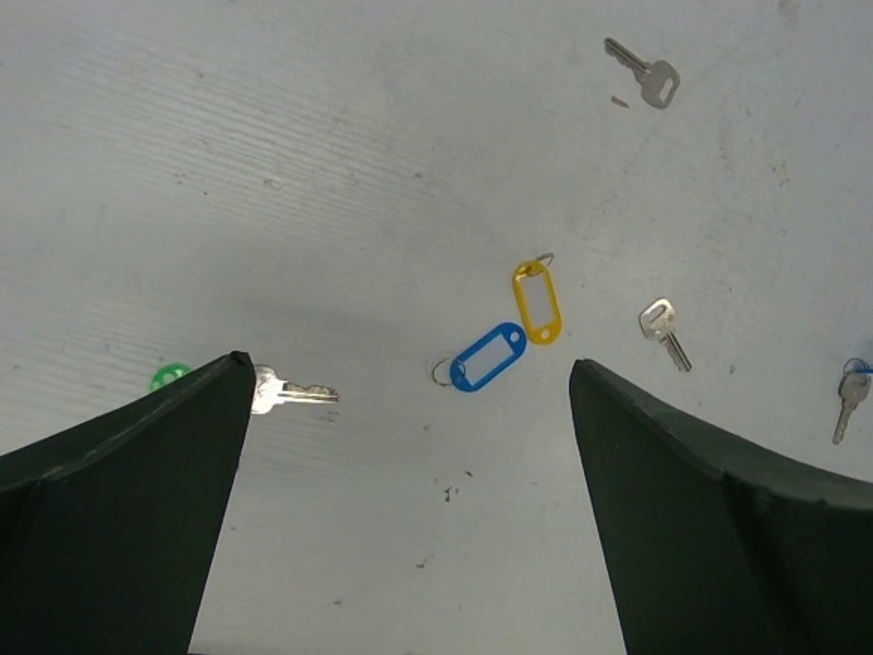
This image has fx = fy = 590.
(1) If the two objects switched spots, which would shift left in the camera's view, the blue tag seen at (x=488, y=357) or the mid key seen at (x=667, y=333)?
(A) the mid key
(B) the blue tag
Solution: (A)
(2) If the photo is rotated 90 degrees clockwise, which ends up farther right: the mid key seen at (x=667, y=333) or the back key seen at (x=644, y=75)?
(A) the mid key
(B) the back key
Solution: (B)
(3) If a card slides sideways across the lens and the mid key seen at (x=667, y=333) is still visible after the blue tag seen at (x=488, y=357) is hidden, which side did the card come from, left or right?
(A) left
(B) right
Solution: (A)
